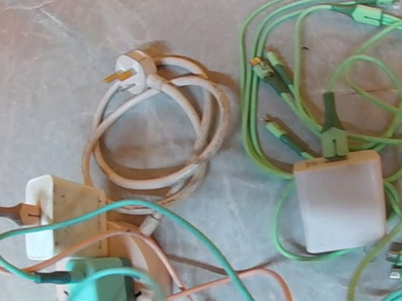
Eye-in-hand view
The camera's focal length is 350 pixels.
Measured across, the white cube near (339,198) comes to 1.9in.
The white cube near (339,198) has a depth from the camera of 7.4in.
